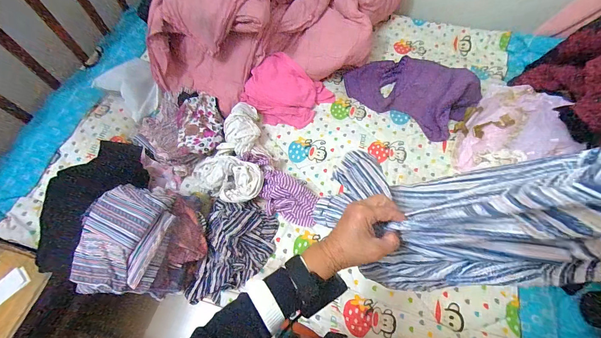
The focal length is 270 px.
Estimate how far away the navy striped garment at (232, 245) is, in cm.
84.5
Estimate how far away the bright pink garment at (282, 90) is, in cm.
109.0
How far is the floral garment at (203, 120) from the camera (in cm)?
101.7
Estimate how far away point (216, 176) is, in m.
0.901
